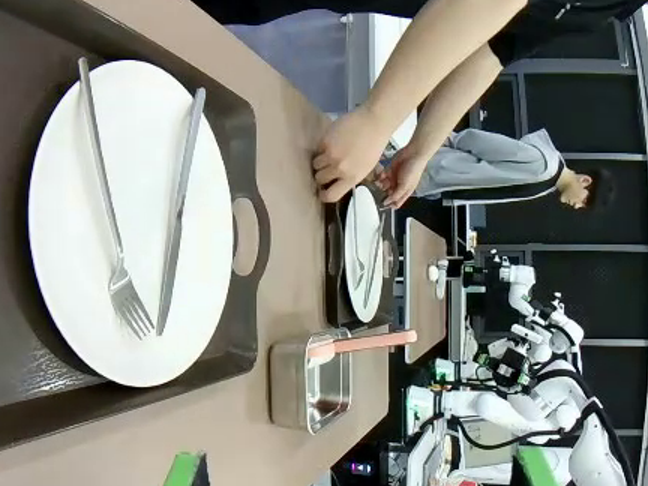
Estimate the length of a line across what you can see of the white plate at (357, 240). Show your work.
Real size: about 25.7 cm
Opposite edges: (364, 186), (364, 321)
Size in pixels = 321 - 186 = 135 px
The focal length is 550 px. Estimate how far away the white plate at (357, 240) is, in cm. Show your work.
Distance = focal length * real size / size in pixels = 550 * 25.7 / 135 = 104.7 cm
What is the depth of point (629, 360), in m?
4.327
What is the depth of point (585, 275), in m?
4.487
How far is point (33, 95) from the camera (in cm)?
30.3
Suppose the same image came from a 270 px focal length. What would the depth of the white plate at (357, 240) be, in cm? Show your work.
Distance = focal length * real size / size in pixels = 270 * 25.7 / 135 = 51.4 cm
